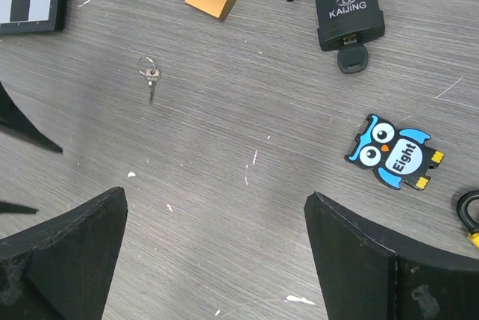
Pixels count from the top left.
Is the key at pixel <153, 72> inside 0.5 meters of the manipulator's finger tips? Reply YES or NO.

YES

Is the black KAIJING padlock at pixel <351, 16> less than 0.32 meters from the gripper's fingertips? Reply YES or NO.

YES

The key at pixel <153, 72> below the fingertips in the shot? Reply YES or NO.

NO

